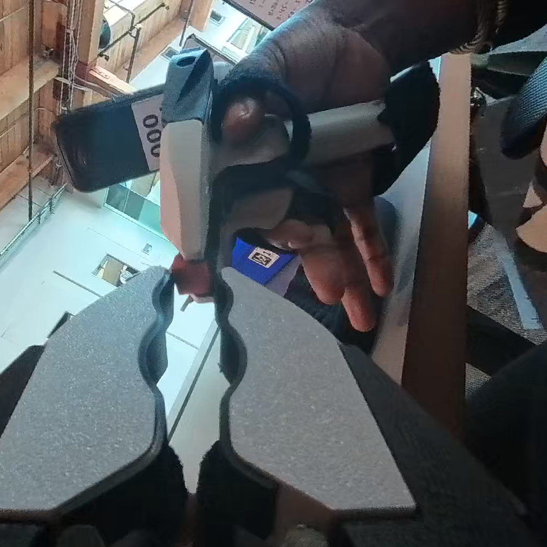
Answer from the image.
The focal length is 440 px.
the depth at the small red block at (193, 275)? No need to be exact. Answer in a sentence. The z-distance from the camera to the small red block at (193, 275) is 13 cm.
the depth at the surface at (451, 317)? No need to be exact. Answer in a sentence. The z-distance from the camera to the surface at (451, 317) is 23 cm.
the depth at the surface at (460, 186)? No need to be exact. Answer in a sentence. The z-distance from the camera to the surface at (460, 186) is 31 cm.
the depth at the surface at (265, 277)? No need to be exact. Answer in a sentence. The z-distance from the camera to the surface at (265, 277) is 59 cm.
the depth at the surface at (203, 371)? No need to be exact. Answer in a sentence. The z-distance from the camera to the surface at (203, 371) is 76 cm.
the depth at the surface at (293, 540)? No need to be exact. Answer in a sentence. The z-distance from the camera to the surface at (293, 540) is 6 cm.
